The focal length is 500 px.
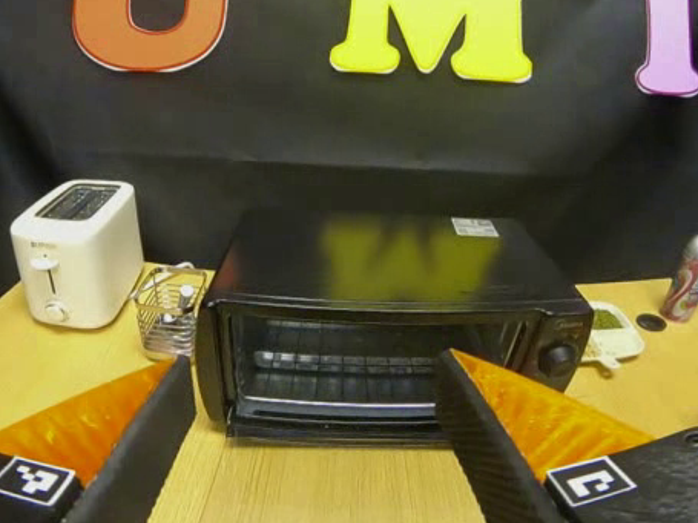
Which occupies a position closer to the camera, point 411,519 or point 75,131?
point 411,519

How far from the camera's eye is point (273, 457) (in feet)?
1.386

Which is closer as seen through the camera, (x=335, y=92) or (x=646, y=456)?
(x=646, y=456)

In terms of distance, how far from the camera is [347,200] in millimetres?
746

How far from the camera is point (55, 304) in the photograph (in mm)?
509

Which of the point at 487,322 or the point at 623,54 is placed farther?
the point at 623,54

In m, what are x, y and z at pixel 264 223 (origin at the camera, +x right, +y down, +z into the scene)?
(-0.086, -0.043, 0.497)

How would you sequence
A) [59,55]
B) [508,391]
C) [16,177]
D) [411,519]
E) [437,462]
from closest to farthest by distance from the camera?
1. [508,391]
2. [411,519]
3. [437,462]
4. [59,55]
5. [16,177]

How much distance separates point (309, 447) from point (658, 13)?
2.922 ft

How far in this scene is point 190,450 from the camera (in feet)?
1.371

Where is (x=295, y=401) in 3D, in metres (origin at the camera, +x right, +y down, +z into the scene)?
(-0.049, 0.155, 0.457)

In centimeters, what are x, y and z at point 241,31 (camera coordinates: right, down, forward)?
(-15.8, -37.6, 62.8)

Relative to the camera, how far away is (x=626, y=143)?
2.367 feet

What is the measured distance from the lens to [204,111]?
26.63 inches

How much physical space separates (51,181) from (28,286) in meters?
0.306

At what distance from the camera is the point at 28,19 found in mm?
567

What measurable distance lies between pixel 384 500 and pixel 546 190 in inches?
23.42

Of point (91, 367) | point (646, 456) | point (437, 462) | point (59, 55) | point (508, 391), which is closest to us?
point (646, 456)

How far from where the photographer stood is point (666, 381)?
19.85 inches

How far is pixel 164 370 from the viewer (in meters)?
0.139

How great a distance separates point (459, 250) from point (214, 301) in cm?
22.7

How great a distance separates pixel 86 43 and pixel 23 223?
0.364 m

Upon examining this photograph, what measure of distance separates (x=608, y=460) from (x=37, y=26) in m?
0.866
